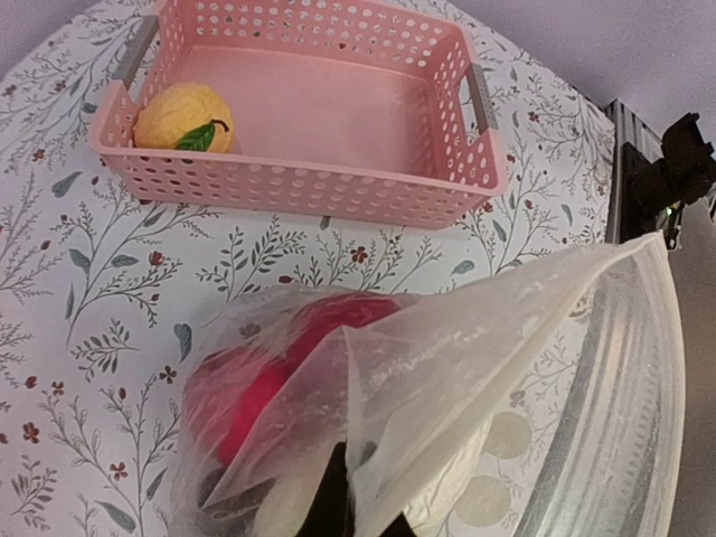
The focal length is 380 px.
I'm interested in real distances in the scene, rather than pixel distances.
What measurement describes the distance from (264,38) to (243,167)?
206 millimetres

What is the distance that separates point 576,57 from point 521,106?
0.747 ft

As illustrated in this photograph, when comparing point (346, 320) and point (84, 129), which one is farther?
point (84, 129)

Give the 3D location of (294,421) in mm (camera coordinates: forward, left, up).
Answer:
(174, 29, -77)

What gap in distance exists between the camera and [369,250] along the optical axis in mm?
308

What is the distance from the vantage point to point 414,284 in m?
0.308

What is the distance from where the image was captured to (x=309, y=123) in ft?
1.094

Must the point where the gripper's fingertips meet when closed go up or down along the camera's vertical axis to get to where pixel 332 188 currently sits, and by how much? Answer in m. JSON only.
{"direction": "up", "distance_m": 0.103}

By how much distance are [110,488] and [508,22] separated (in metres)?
0.754

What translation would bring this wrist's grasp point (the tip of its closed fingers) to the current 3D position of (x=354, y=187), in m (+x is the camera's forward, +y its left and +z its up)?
(0.158, 0.001, 0.103)

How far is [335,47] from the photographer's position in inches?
13.85

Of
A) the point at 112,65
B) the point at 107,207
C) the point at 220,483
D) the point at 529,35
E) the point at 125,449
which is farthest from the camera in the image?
the point at 529,35

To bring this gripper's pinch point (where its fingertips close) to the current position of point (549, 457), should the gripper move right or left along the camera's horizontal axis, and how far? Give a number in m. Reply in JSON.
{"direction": "right", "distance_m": 0.182}

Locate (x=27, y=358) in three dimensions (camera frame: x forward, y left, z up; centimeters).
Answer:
(21.2, 25.1, -7.3)

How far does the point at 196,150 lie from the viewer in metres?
0.233

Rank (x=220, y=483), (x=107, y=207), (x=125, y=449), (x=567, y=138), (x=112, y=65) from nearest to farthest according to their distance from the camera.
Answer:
(x=220, y=483) < (x=125, y=449) < (x=107, y=207) < (x=112, y=65) < (x=567, y=138)

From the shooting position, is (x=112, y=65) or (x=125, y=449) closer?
(x=125, y=449)

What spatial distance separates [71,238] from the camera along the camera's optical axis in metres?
0.250

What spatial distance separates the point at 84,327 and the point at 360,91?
33.1 centimetres

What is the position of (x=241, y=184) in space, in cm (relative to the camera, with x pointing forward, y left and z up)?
(24.9, 7.7, 5.4)

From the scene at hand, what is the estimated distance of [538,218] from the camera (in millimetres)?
368

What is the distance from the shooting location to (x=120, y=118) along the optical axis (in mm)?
224

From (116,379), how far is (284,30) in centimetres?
34.7

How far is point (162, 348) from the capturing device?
0.803 ft

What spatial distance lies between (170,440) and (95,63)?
0.379 metres

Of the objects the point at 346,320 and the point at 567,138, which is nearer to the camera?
the point at 346,320

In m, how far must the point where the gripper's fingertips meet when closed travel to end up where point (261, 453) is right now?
0.098
